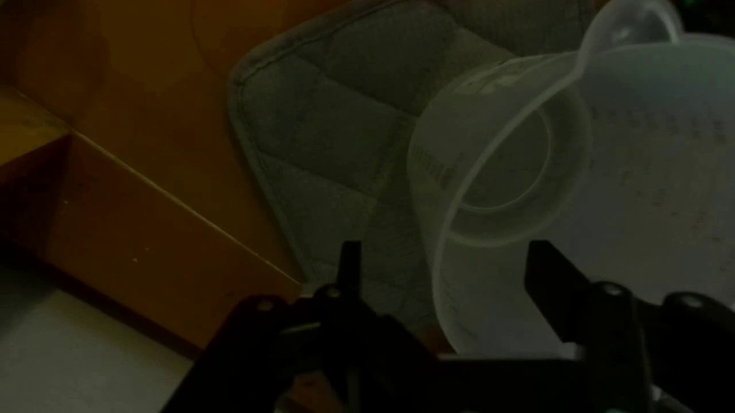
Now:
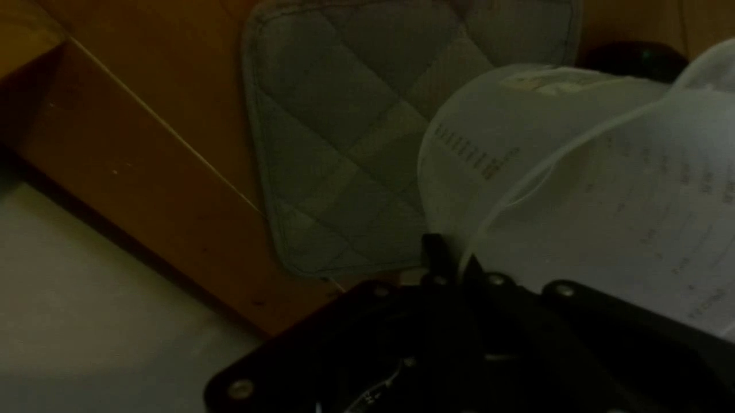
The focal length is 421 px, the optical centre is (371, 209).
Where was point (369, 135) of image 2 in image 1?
[389, 165]
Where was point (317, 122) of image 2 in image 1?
[330, 162]
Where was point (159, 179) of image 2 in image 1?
[179, 256]
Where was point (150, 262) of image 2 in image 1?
[187, 350]
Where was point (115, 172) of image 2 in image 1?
[134, 256]
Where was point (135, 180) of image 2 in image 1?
[156, 262]
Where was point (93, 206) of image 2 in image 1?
[120, 297]
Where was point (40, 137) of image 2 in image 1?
[58, 233]
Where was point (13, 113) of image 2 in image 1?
[30, 213]
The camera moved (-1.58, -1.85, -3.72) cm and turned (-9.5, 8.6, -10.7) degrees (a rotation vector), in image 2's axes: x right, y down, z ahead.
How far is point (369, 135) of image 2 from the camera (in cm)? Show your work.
Same point in image 1: (389, 165)
Lens distortion: small
Without the rotation = (389, 165) rotated by (9.5, -8.6, 10.7) degrees = (340, 91)
Disparity in y = 91 - 135 = -44 px
Pixels from centre = 91 - 209 = -118 px
Depth = (focal length * move down - pixels from centre * move ahead) / disparity = (421 * (-1.85) - (-118) * (-3.72)) / (-44) = (-778.85 - 438.96) / (-44) = -1217.81 / (-44) = 27.7 cm
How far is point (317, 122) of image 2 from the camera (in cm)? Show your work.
Same point in image 1: (330, 162)
Lens distortion: small
Without the rotation = (330, 162) rotated by (9.5, -8.6, 10.7) degrees = (279, 74)
Disparity in y = 74 - 122 = -48 px
Pixels from centre = 74 - 209 = -135 px
Depth = (focal length * move down - pixels from centre * move ahead) / disparity = (421 * (-1.85) - (-135) * (-3.72)) / (-48) = (-778.85 - 502.2) / (-48) = -1281.05 / (-48) = 26.7 cm
